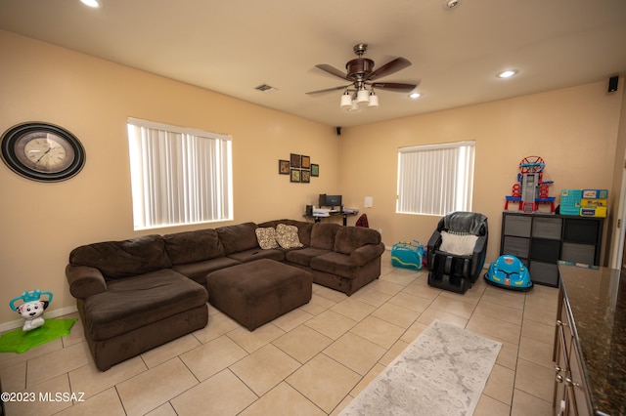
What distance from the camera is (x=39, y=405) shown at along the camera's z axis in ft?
5.49

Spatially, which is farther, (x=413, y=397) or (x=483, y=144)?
(x=483, y=144)

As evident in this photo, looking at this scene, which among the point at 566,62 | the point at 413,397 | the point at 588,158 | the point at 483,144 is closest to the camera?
the point at 413,397

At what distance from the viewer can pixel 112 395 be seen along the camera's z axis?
1755 millimetres

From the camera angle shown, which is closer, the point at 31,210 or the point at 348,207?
the point at 31,210

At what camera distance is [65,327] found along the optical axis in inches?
100

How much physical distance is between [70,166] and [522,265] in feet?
19.6

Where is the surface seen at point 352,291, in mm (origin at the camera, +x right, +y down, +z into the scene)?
(541, 1142, 3400)

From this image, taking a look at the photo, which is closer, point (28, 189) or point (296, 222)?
point (28, 189)

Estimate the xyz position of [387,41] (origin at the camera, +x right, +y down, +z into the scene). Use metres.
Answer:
(0.74, -1.64, 2.45)

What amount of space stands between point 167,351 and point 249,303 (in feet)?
2.60

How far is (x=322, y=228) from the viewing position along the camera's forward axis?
437 centimetres

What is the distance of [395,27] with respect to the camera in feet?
7.36

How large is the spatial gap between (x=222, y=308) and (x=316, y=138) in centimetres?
410

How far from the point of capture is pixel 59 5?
2.00 meters

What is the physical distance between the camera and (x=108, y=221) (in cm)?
304

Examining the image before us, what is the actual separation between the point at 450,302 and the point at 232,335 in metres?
2.68

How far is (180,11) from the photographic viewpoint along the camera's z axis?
2062 mm

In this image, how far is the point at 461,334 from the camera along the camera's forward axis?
8.25 ft

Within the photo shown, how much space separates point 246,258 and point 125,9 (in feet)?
9.50

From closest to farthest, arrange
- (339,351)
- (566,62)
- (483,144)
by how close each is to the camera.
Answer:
(339,351) < (566,62) < (483,144)

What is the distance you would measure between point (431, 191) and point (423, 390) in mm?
3890

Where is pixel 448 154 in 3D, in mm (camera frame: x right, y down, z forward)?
(2576, -1014, 4734)
